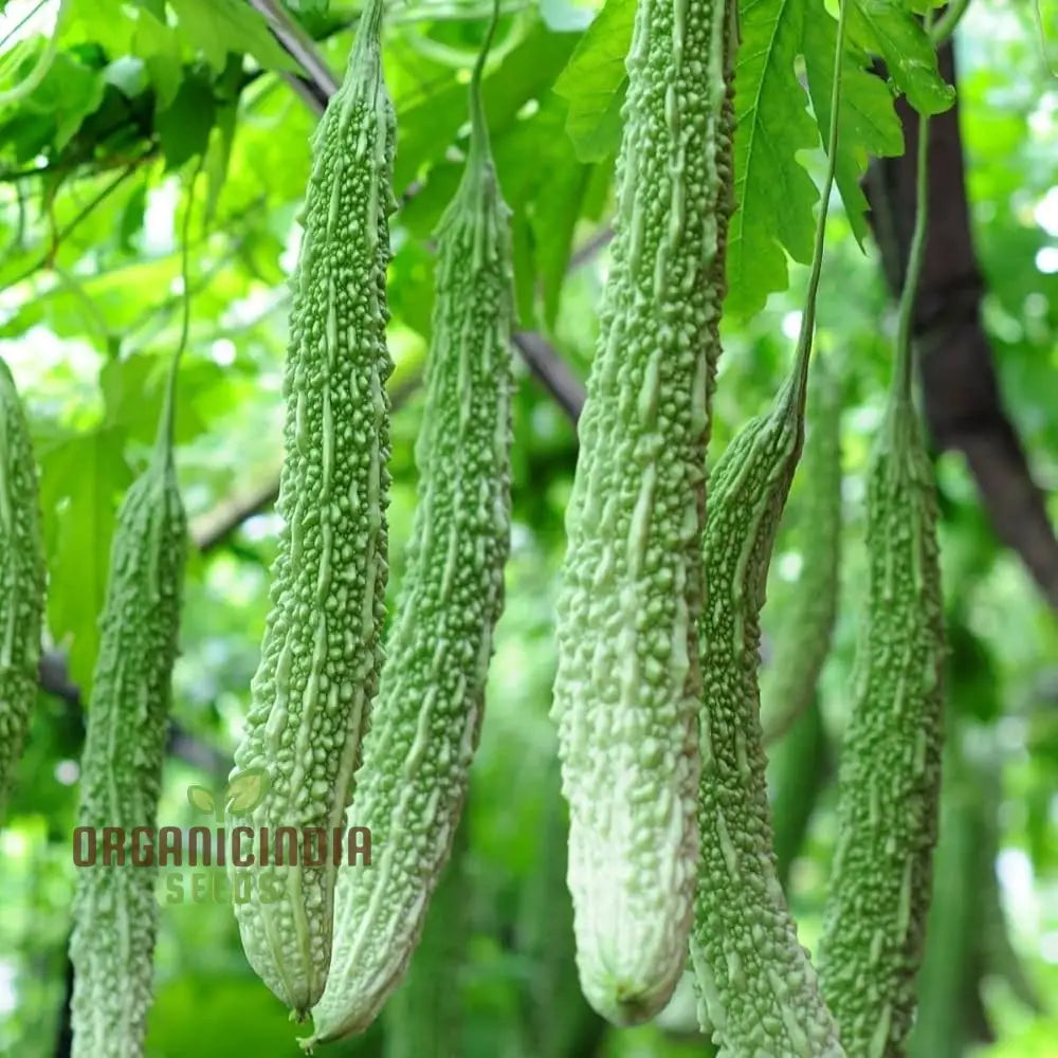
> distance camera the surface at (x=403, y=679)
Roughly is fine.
860mm
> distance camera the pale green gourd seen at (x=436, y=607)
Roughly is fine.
861mm
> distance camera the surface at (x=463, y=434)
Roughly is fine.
874mm
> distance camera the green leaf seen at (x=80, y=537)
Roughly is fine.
1131mm
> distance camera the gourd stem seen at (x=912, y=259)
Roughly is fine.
940mm
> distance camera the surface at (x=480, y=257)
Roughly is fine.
888mm
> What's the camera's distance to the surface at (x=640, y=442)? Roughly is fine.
751mm
